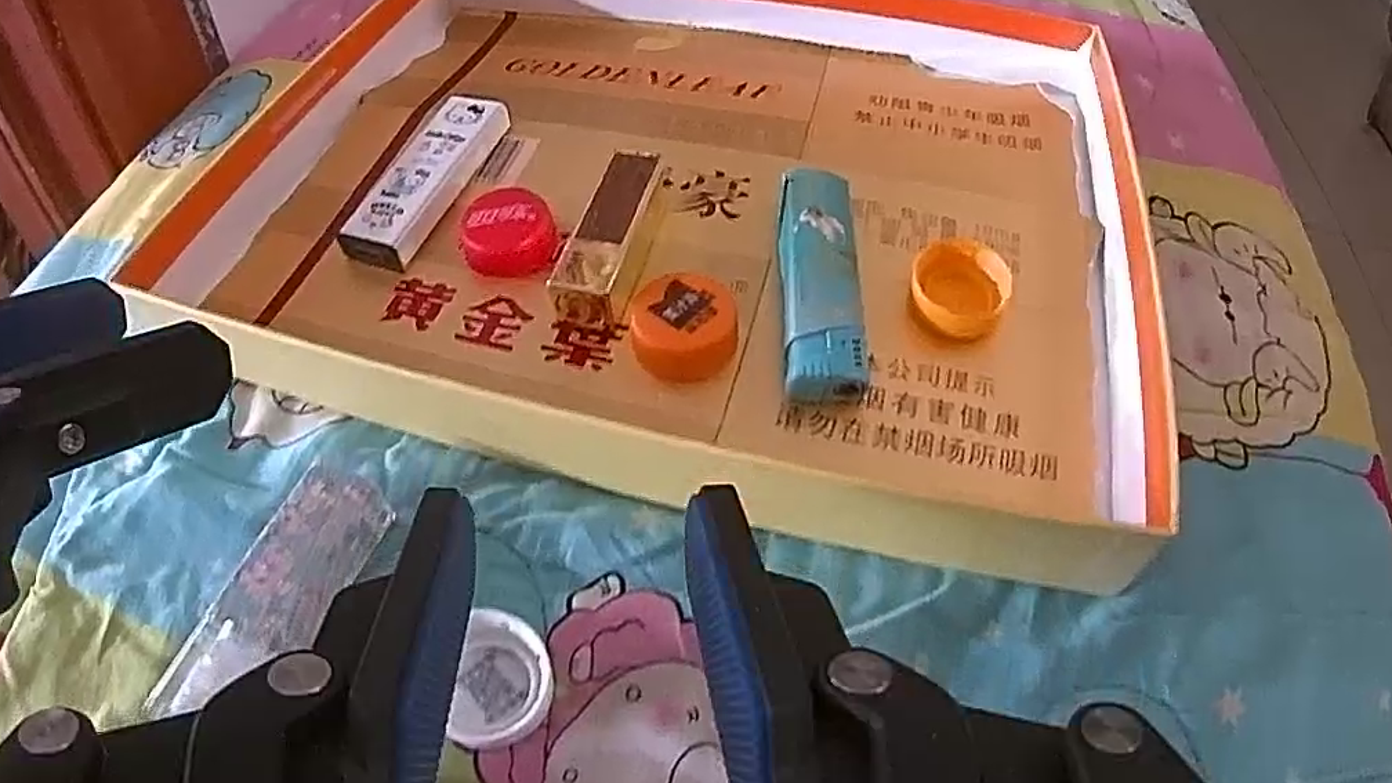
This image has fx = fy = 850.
[request] Judging by the image, how wide do you think the orange cap located at (682, 321) is (centimetres)?
[reply] 2.9
[request] distance camera the orange cap located at (682, 321)
Measure in centimetres.
[reply] 22.7
[request] Between the yellow cap located at (959, 283) and the white lid located at (507, 682), which is at greater depth?
[reply] yellow cap
[request] What's the depth of the teal lighter in this frame (centimetres)?
[reply] 22.7
